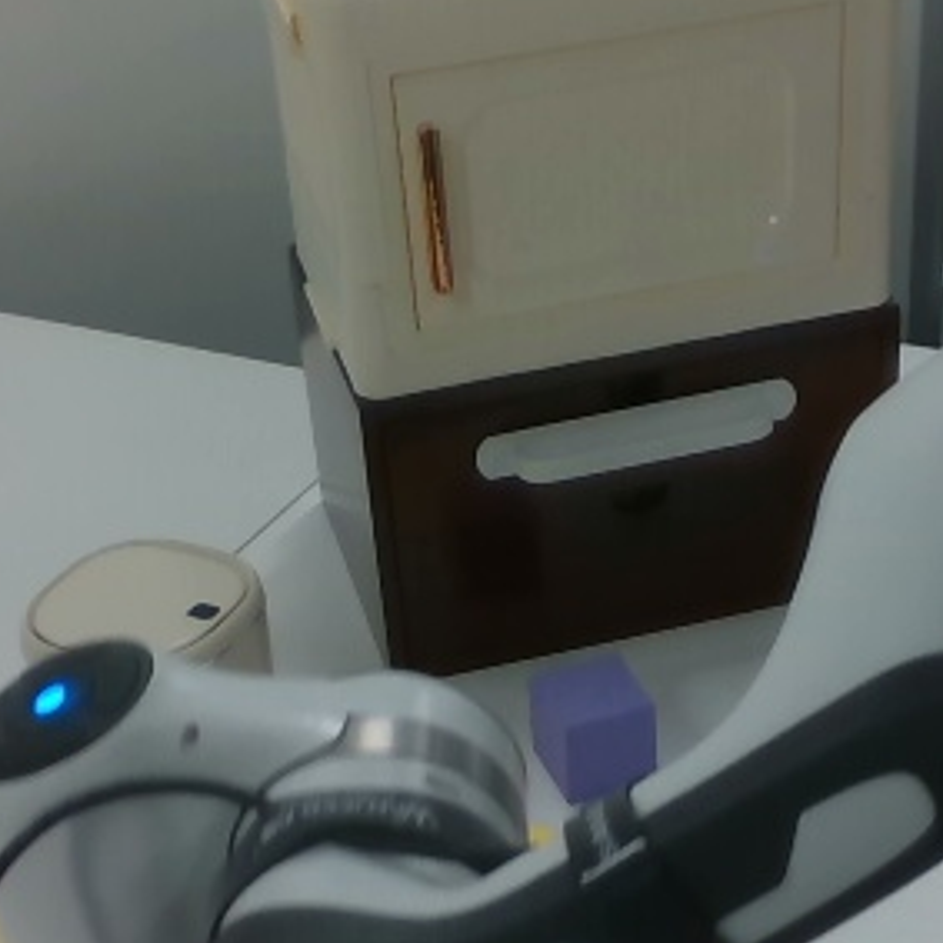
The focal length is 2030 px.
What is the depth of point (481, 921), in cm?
54.4
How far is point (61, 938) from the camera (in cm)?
62.9
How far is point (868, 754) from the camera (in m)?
0.52
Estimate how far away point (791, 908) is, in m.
0.54
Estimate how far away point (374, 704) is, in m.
0.64
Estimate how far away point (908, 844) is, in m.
0.53
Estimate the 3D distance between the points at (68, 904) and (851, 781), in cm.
24.6
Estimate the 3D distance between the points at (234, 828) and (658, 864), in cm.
16.4
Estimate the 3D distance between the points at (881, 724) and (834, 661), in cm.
2.2
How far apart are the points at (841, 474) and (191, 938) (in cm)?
24.9
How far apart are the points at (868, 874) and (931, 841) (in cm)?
1.9
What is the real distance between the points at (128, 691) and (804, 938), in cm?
21.6
